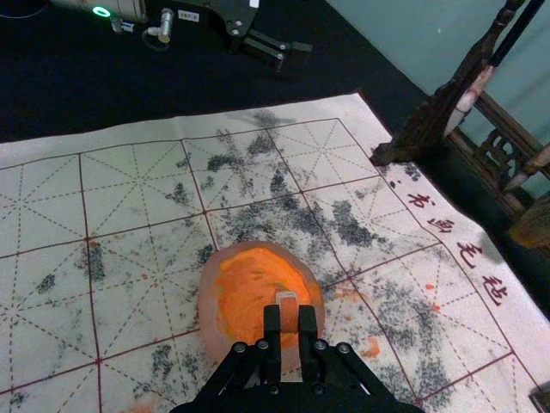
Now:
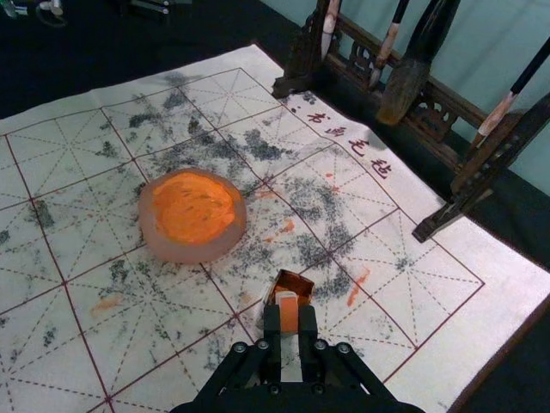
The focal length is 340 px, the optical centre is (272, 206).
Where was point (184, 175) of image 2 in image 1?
[259, 251]
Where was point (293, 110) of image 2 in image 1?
[392, 184]
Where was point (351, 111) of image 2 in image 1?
[461, 200]
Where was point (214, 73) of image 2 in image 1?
[308, 120]
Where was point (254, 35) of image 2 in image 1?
[359, 83]
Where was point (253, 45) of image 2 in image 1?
[356, 94]
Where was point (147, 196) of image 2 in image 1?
[212, 269]
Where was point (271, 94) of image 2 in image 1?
[370, 158]
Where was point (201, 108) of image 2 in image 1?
[288, 162]
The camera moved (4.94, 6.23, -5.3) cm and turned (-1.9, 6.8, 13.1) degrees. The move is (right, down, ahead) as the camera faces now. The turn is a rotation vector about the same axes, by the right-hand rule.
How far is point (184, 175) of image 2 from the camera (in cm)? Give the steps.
Same point in image 1: (259, 251)
Lens distortion: small
Without the rotation = (259, 251) rotated by (1.9, -6.8, -13.1) degrees = (228, 246)
Shift in y = 246 − 175 = 71 px
Pixels from centre = 246 − 206 = 40 px
Depth = (focal length × move down − pixels from centre × move ahead) / shift = (340 × 6.23 − 40 × (-5.3)) / 71 = (2118.2 − (-212)) / 71 = 2330.2 / 71 = 32.8 cm
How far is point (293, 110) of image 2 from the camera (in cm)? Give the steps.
Same point in image 1: (392, 184)
Lens distortion: small
Without the rotation = (392, 184) rotated by (1.9, -6.8, -13.1) degrees = (340, 152)
Shift in x = 340 − 293 = 47 px
Pixels from centre = 340 − 272 = 68 px
Depth = (focal length × move right − pixels from centre × move ahead) / shift = (340 × 4.94 − 68 × (-5.3)) / 47 = (1679.6 − (-360.4)) / 47 = 2040 / 47 = 43.4 cm
